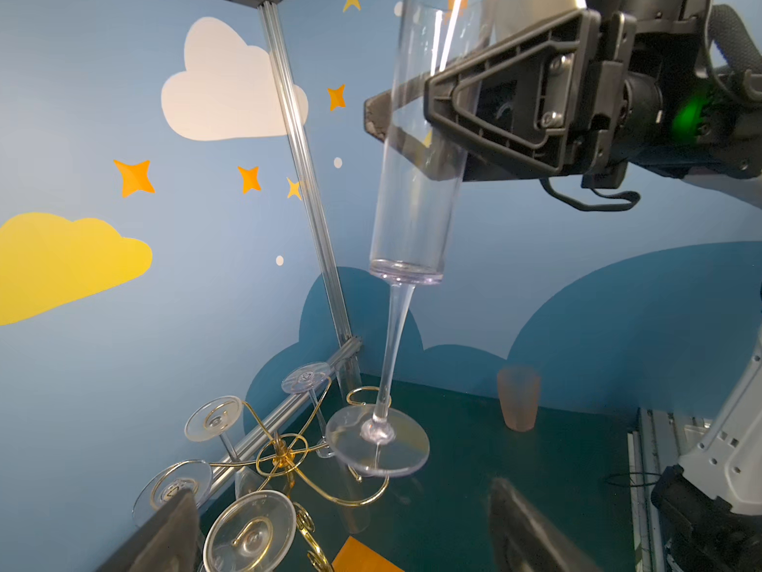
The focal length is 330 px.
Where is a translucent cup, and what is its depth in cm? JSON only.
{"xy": [517, 379], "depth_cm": 67.7}
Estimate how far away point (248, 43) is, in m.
0.708
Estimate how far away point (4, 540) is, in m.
0.457
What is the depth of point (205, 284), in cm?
67.0
